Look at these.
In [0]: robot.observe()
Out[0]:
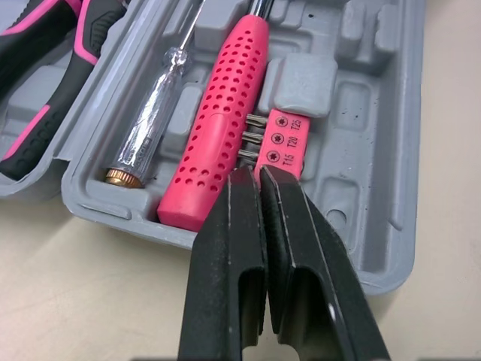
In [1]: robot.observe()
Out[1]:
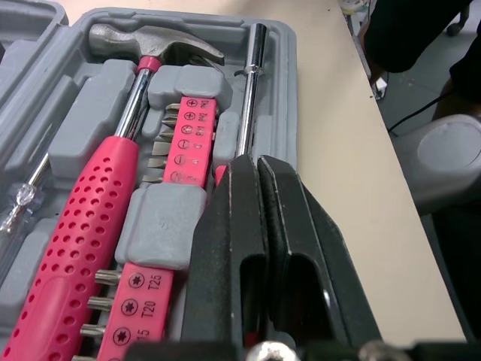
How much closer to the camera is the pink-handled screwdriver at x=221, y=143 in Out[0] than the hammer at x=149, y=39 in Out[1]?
4.9 cm

